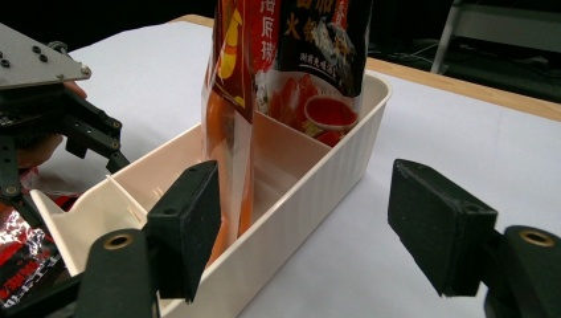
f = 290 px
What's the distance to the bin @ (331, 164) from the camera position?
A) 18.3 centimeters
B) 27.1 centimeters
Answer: A
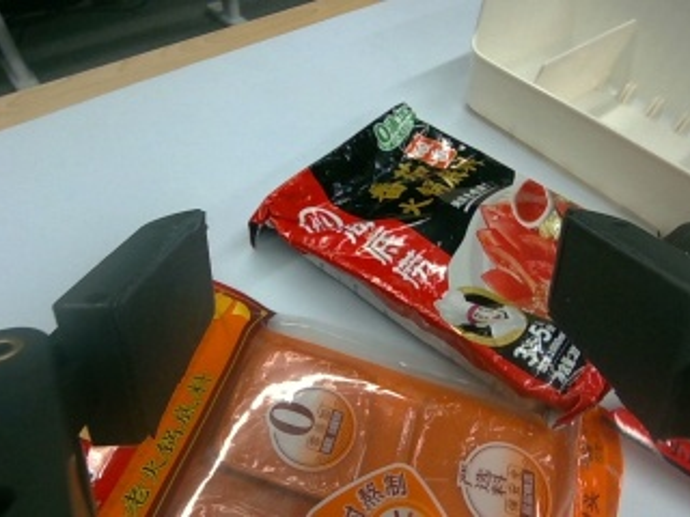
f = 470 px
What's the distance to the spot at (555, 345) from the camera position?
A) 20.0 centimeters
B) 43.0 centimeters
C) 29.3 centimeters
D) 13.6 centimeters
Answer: A
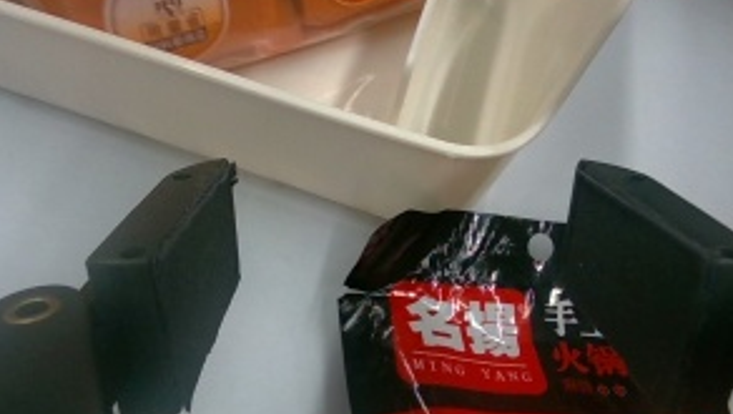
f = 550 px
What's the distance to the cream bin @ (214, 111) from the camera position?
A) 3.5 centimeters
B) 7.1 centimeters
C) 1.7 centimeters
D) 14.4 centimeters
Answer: D
